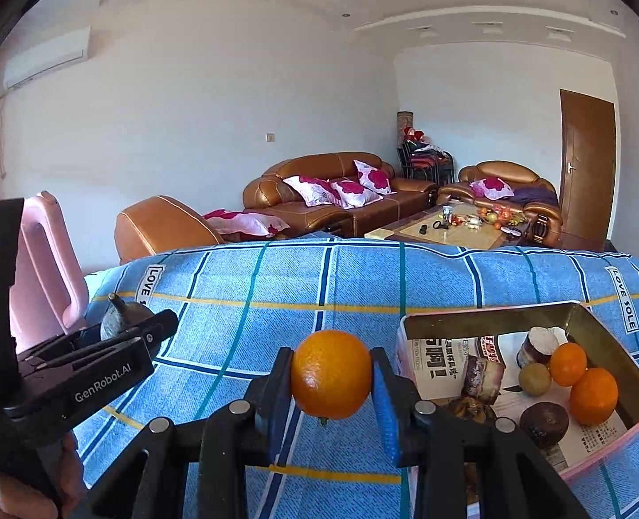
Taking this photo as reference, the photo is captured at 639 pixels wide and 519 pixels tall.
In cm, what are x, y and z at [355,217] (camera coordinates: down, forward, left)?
(-33.4, 212.4, -28.4)

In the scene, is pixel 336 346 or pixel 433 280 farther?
pixel 433 280

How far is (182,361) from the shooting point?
0.748ft

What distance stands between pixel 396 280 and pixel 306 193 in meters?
2.004

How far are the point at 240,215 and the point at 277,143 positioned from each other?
1498mm

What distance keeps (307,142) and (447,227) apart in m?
1.926

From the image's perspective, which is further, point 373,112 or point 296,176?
point 373,112

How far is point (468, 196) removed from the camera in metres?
2.768

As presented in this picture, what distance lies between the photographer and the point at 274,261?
29.8cm

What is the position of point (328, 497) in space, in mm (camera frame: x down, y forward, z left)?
(134, 111, -4)

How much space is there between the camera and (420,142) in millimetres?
3467

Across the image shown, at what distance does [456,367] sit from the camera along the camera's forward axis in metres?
0.189

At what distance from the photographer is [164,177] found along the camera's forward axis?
188.9 cm

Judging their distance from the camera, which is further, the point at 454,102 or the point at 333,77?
the point at 454,102

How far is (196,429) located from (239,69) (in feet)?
9.253

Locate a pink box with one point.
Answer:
[610, 444]

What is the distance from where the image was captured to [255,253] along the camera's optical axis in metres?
0.311

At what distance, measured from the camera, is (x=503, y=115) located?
280.5 cm
